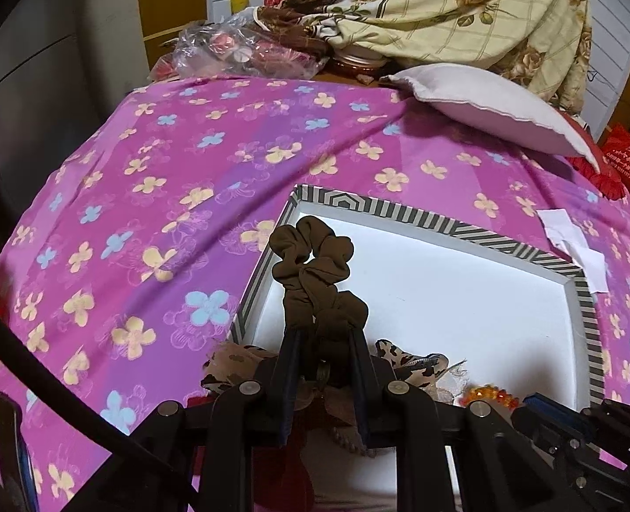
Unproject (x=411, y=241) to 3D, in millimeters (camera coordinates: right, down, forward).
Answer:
(90, -14, 241)

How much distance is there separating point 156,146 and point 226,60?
0.409 meters

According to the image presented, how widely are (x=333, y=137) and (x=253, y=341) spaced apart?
25.4cm

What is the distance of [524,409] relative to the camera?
0.332 ft

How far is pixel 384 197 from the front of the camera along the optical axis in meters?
0.279

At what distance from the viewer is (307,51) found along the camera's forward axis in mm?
551

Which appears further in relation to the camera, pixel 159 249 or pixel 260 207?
pixel 260 207

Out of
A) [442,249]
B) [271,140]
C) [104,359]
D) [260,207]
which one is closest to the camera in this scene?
[104,359]

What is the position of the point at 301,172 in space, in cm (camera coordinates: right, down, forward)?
(-1.5, -9.0, 28.2)

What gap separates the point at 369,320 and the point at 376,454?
10.0 cm

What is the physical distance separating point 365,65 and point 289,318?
708 millimetres

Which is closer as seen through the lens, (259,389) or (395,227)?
(259,389)

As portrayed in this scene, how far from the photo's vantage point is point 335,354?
0.111 meters

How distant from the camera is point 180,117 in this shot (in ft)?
1.253

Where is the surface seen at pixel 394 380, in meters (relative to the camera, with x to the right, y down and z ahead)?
(0.026, 0.042, 0.081)

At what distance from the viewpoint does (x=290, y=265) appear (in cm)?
13.3

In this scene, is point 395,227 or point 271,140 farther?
point 271,140

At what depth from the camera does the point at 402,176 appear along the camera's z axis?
30.1cm

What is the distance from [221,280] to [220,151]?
0.200 m

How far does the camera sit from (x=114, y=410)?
0.469ft

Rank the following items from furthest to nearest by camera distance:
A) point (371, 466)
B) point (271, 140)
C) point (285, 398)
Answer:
point (271, 140) → point (371, 466) → point (285, 398)

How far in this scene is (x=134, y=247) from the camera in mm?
217

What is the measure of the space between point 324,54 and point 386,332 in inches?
27.79
